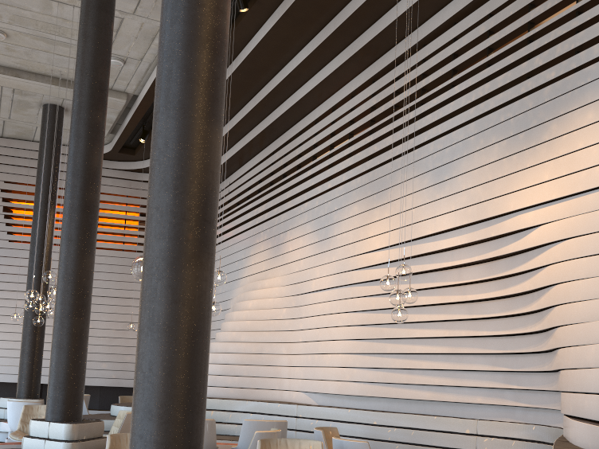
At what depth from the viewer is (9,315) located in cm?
1544

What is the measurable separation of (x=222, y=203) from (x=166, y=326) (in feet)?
38.3

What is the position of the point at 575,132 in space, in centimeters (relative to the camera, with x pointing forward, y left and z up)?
(587, -229, 76)

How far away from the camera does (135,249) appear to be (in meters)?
16.0

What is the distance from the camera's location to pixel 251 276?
12.5 m

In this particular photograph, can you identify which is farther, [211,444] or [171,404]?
[211,444]

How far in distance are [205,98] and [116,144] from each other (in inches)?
465

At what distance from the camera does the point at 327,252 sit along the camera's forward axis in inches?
387

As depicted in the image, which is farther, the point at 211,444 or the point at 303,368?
the point at 303,368

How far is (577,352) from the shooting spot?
5.26m

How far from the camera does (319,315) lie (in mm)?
9903

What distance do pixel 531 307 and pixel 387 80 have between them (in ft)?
12.9

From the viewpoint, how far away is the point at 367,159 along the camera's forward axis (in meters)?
9.29

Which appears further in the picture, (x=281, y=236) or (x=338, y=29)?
(x=281, y=236)

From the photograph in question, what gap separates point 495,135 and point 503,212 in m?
0.80

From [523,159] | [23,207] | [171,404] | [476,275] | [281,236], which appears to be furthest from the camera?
[23,207]

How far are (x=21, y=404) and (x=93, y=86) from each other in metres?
4.92

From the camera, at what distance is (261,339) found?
10914mm

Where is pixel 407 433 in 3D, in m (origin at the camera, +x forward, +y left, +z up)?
(8.12, -1.28, -2.48)

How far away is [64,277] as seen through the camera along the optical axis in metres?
7.59

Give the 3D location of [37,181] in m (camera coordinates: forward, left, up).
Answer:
(12.89, 4.68, 0.74)

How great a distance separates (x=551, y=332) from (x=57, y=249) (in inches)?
480

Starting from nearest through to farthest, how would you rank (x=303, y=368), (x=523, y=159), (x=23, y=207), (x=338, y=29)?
(x=523, y=159)
(x=338, y=29)
(x=303, y=368)
(x=23, y=207)
